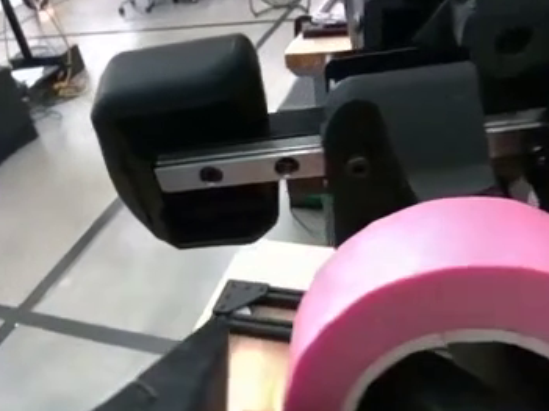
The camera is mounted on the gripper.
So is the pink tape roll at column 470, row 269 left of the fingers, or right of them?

right

